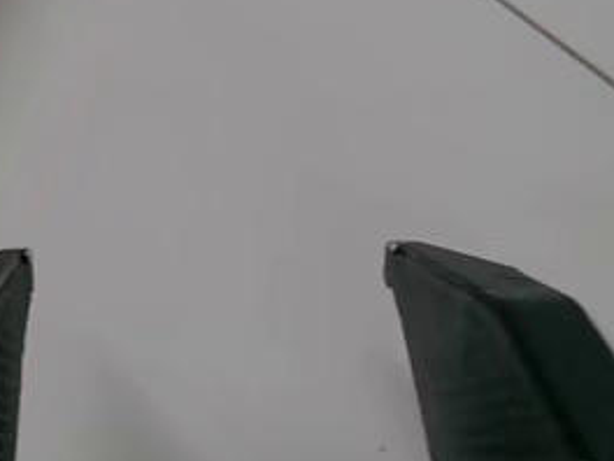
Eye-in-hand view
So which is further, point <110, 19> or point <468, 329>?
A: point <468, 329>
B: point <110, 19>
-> B
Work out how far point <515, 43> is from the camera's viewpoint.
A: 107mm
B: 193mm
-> B
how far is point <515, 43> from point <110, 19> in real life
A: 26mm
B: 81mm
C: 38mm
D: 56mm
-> B
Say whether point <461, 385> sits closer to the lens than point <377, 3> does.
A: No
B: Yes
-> B
